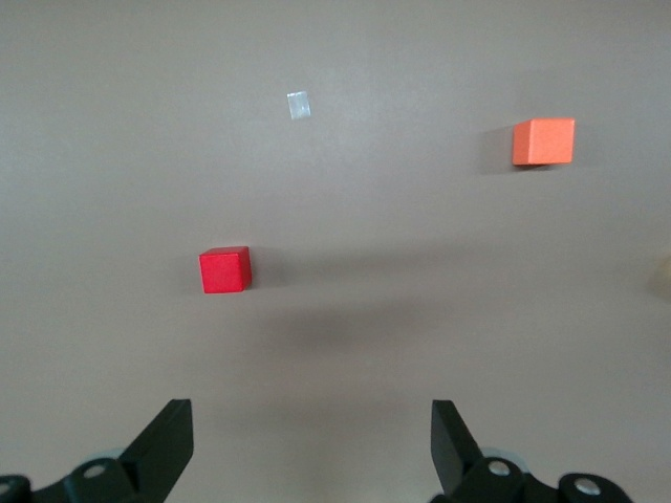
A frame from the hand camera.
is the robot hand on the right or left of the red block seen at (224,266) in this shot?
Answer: right
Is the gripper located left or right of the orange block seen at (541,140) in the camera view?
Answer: left
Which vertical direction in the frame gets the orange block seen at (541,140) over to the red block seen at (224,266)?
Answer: down
